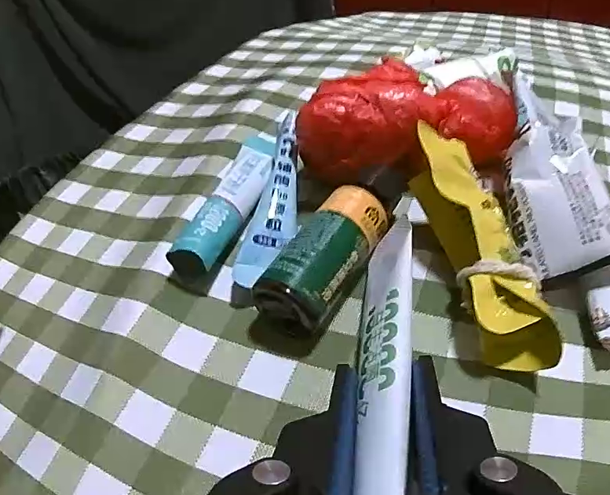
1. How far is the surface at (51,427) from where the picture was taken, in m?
Roughly 0.134 meters
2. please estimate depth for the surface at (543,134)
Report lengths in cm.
Roughly 16.2 centimeters
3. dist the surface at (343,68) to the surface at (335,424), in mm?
Roughly 251 millimeters
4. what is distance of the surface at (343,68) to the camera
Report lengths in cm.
Roughly 29.5 centimeters
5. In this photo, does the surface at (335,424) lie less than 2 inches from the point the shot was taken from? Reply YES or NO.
NO
